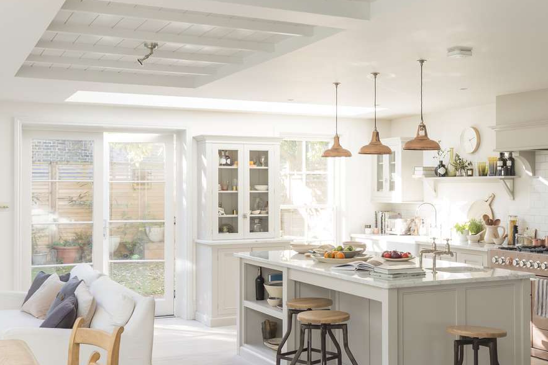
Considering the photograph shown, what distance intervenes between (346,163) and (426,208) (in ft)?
4.22

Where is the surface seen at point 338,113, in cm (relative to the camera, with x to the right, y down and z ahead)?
(83, -89, 902)

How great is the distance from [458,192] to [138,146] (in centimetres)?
383

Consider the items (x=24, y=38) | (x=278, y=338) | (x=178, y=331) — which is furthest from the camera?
(x=178, y=331)

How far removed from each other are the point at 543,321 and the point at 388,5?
3686mm

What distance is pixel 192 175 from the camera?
851 cm

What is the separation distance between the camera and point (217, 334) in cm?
766

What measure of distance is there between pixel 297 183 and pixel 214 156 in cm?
143

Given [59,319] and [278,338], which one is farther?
[278,338]

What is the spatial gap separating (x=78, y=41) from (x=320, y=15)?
2.08 metres

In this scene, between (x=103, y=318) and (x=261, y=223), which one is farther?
(x=261, y=223)

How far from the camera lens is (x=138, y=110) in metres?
8.31

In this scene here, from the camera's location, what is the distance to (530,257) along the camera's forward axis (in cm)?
631

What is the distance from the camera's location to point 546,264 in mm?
6136

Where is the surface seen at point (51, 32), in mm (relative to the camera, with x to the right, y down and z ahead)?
(-1497, -1014, 4923)

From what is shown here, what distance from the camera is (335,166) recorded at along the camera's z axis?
9.43m

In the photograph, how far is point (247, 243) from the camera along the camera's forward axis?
8300 millimetres

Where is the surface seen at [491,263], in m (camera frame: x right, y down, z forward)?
(2.12, 0.79, 6.76)

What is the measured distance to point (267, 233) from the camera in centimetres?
851

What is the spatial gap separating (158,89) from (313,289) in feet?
8.45

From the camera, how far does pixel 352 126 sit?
9.44m

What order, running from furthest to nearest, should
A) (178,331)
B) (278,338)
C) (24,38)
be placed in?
1. (178,331)
2. (278,338)
3. (24,38)
